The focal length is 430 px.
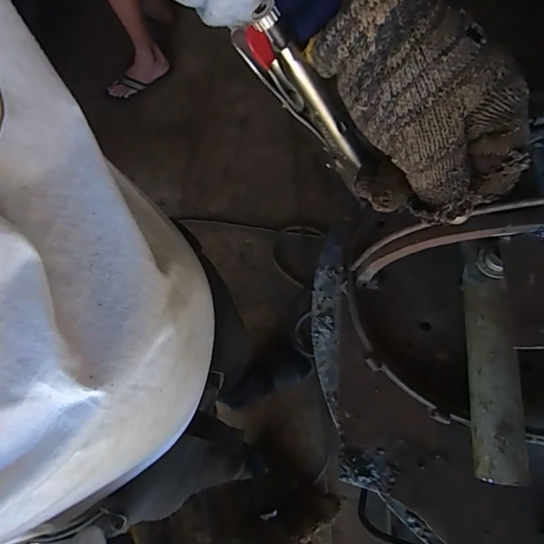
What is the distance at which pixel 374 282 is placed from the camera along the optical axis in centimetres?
35.5

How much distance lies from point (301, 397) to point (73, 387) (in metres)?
0.995

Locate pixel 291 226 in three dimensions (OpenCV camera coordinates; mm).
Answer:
(62, -142, 1350)

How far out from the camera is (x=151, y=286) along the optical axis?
0.809ft

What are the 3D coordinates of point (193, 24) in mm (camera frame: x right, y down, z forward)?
(-287, -903, 1600)

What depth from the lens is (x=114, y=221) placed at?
0.241 meters

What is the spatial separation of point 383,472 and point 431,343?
107 mm

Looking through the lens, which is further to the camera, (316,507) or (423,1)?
(316,507)

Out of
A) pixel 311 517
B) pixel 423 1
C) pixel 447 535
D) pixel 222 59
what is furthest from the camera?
pixel 222 59

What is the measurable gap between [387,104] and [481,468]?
0.766 ft

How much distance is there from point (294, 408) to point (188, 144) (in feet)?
3.234

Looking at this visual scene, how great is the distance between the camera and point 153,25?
1663 mm

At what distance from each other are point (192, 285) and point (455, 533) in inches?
10.19

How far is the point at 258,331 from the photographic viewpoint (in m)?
1.225

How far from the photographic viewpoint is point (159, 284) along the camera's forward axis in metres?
0.251

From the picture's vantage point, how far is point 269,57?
0.268 meters

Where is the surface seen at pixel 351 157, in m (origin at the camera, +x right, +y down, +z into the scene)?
(0.057, -0.082, 0.309)

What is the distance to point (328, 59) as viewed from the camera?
228mm

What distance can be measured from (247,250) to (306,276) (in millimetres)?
214

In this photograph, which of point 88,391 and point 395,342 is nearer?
point 88,391

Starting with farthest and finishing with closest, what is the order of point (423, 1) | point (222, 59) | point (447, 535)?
1. point (222, 59)
2. point (447, 535)
3. point (423, 1)

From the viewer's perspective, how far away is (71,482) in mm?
253

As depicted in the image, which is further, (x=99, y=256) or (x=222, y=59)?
(x=222, y=59)
